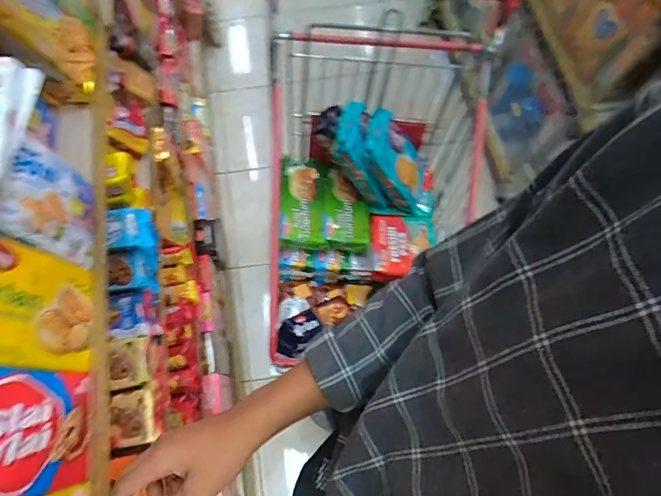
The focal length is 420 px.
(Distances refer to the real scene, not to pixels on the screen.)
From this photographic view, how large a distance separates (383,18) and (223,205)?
906mm

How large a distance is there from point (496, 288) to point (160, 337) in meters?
0.579

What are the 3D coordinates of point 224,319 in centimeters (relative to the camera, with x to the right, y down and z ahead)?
(-33.1, 22.2, 126.9)

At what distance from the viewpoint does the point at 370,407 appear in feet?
1.240

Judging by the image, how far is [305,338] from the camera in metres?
0.785

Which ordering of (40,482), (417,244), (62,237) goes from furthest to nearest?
1. (417,244)
2. (62,237)
3. (40,482)

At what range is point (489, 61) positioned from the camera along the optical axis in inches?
33.35

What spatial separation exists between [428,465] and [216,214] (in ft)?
3.846

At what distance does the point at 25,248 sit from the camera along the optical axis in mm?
390

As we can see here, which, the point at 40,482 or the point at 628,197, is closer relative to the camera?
the point at 628,197

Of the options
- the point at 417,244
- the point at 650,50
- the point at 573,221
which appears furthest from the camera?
the point at 650,50

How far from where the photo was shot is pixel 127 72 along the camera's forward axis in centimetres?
80.5

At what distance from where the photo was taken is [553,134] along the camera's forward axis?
143.3cm

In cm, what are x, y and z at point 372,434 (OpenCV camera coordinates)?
(3.6, 16.5, 37.5)

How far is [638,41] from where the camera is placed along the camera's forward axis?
3.707ft

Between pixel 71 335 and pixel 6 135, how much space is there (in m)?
0.219

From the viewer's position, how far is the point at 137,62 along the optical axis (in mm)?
829

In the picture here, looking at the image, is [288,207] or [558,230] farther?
[288,207]

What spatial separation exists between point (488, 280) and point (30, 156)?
0.444 meters

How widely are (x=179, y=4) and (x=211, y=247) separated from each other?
3.359ft

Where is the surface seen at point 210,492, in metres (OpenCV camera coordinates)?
(-0.107, 0.218, 0.363)

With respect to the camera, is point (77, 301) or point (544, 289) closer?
point (544, 289)

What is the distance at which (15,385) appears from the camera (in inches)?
13.31
